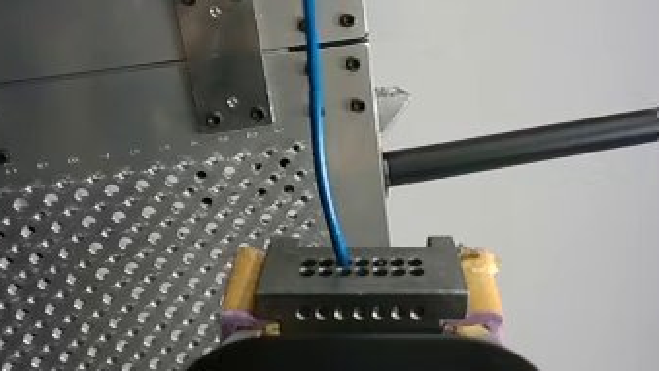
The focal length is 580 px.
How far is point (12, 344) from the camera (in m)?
0.423
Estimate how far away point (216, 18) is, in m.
0.386
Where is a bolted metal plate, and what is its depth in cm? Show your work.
Position in the image: (214, 2)
Endpoints: (188, 60), (259, 48)
Span in pixels = √((259 − 188)² + (60 − 48)²) = 72 px
Actual span ≈ 4.7 cm
Distance from the camera = focal length × actual span ÷ span in pixels = 580 × 4.7 ÷ 72 = 37.9 cm
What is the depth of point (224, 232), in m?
0.431
